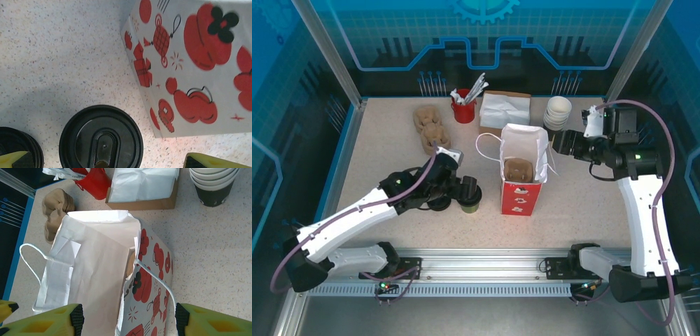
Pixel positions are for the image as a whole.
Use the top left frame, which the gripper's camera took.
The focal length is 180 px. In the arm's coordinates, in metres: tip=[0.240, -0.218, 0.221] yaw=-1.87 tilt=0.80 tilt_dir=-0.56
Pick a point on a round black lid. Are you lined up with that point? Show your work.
Round black lid: pixel (101, 147)
Spot straight below the gripper: (84, 156)
Error right in the picture ≈ 0.017 m
Error up in the picture ≈ 0.008 m
Picture right, in the arm's axes = (cos(yaw), sin(yaw)) = (cos(-1.87), sin(-1.87)) = (-0.295, -0.956)
Picture up, in the arm's axes = (-sin(yaw), cos(yaw)) = (0.956, -0.295)
Move = error right × picture right + error up × picture up = 0.017 × (-0.295, -0.956) + 0.008 × (0.956, -0.295) = (0.003, -0.019) m
Goal = tip + move = (0.240, -0.218) + (0.003, -0.019) = (0.243, -0.237) m
Length of the move = √(0.003² + (-0.019)²) = 0.019 m
Lined up (within 0.02 m)? 0.019 < 0.02, so yes
